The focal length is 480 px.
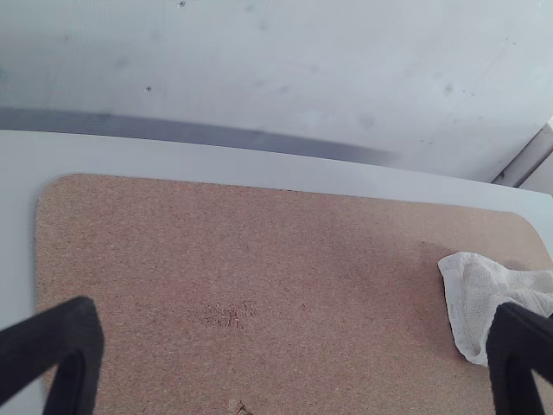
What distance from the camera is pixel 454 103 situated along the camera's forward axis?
89.5cm

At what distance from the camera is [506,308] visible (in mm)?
90

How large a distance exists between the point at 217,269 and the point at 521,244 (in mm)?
445

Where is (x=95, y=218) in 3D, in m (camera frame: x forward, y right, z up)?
(0.305, -0.141, -0.002)

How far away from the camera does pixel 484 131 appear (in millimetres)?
1009

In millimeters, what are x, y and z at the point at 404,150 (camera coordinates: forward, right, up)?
(975, 224, 137)

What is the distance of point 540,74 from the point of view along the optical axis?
0.890 m

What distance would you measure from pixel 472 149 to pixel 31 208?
0.985 meters

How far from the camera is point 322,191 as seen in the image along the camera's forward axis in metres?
0.446

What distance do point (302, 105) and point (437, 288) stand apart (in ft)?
1.469

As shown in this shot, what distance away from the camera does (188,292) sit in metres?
0.307

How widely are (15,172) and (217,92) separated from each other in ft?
1.461

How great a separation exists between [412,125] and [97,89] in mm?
601

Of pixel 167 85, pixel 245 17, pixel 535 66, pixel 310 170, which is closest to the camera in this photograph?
pixel 310 170

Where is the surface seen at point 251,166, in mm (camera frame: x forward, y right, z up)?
(421, -41, 44)

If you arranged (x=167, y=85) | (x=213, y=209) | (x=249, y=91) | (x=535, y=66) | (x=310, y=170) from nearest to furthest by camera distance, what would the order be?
(x=213, y=209) → (x=310, y=170) → (x=167, y=85) → (x=249, y=91) → (x=535, y=66)

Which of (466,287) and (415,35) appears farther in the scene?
(415,35)

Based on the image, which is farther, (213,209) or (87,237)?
(213,209)

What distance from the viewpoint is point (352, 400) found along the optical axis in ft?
1.023

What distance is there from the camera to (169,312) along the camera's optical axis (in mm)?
290

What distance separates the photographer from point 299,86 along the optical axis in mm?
746

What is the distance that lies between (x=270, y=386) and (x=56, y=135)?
253mm

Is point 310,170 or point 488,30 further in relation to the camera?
point 488,30
